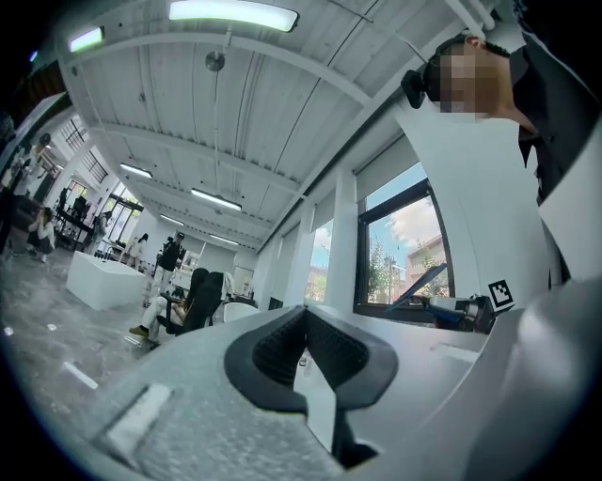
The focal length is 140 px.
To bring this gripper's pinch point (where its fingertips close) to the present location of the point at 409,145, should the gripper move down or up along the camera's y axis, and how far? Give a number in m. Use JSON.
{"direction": "up", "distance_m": 0.851}

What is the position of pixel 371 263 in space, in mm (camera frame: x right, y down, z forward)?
(609, 238, 1209)

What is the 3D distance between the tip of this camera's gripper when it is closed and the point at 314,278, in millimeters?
1812

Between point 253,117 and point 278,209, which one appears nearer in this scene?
point 253,117

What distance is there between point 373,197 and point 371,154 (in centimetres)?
50.9

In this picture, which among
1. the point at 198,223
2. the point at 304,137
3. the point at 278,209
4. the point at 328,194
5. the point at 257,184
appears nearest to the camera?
the point at 304,137

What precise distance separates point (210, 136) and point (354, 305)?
287.6cm

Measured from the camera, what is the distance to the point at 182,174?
2.39 m

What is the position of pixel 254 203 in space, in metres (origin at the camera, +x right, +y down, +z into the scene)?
(-1.164, -0.802, 3.168)

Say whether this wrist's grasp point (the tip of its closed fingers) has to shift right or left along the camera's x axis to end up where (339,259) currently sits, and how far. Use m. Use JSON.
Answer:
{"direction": "right", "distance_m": 0.273}

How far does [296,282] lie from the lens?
5.989 ft

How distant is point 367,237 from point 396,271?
1.389 feet

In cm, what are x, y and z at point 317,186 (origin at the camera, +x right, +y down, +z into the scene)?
(20.4, -78.5, 209.3)

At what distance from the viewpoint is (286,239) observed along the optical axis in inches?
138.63

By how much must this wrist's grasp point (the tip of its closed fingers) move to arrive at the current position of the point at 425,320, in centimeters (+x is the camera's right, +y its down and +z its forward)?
(65.9, 40.6, 45.8)

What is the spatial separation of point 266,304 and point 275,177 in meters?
2.78

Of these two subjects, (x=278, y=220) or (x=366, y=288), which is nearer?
(x=366, y=288)

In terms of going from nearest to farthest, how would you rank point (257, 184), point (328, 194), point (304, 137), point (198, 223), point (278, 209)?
point (304, 137) < point (328, 194) < point (257, 184) < point (278, 209) < point (198, 223)

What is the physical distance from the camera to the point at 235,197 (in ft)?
9.98

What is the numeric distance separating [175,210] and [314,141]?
15.882ft

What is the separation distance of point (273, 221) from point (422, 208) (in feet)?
11.22

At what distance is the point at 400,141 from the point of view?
3.390 ft

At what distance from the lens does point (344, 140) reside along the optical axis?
1.37m

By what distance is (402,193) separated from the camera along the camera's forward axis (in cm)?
96.0

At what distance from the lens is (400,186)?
3.467 feet

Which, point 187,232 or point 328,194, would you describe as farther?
point 187,232

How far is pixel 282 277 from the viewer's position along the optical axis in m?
2.85
